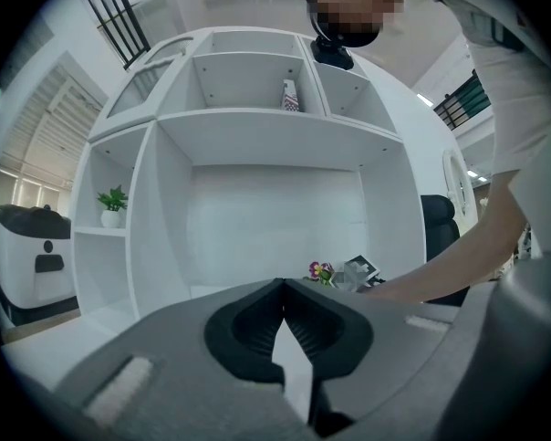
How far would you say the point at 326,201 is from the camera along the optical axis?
532 millimetres

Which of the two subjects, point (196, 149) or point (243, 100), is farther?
point (243, 100)

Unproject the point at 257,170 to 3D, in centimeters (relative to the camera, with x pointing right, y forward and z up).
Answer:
(-7.1, 52.4, 19.9)

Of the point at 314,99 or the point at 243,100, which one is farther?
the point at 243,100

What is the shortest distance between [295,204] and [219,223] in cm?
29.5

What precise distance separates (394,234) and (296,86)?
639 millimetres

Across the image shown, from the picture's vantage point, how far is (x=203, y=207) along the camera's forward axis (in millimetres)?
498

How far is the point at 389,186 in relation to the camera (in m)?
0.385

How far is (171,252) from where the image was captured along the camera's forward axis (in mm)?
317

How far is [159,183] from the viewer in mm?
263

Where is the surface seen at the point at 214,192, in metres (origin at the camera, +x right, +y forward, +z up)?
(-0.236, 0.505, 0.108)

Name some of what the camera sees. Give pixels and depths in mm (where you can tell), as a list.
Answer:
- small potted plant (113, 200)
- box (291, 96): 336 mm

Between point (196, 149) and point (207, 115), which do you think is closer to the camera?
point (207, 115)

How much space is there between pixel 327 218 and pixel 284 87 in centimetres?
50.7

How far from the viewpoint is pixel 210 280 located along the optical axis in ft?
1.552

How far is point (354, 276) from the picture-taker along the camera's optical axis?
9.71 inches

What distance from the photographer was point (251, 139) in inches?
13.16

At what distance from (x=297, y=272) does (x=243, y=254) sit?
21.4cm
